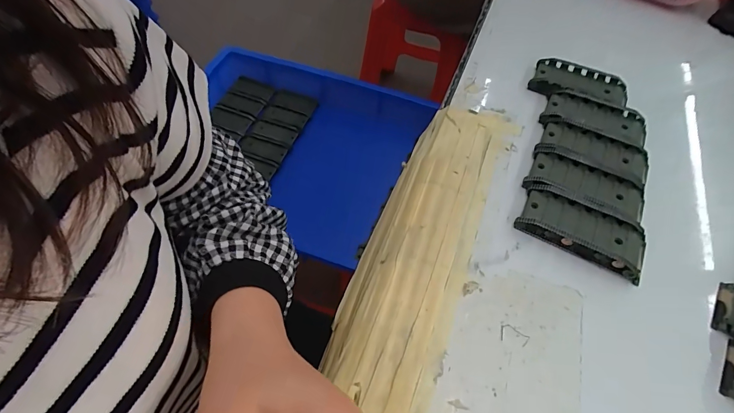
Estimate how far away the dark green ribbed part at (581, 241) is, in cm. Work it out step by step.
Opposite edges: (524, 204), (643, 260)
Real size ≈ 10.4 cm
Size in pixels = √((643 - 524)² + (260 - 204)²) = 132 px
Focal length ≈ 380 px
Distance from the camera = focal length · real size / size in pixels = 380 · 10.4 / 132 = 29.9 cm
